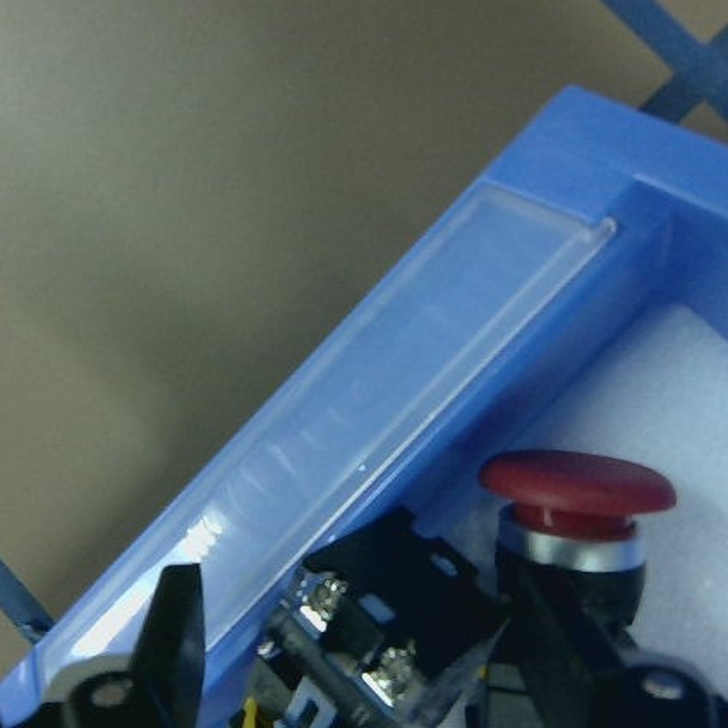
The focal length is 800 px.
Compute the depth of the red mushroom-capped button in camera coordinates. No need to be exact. roughly 16 cm
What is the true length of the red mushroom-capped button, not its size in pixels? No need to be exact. roughly 4 cm
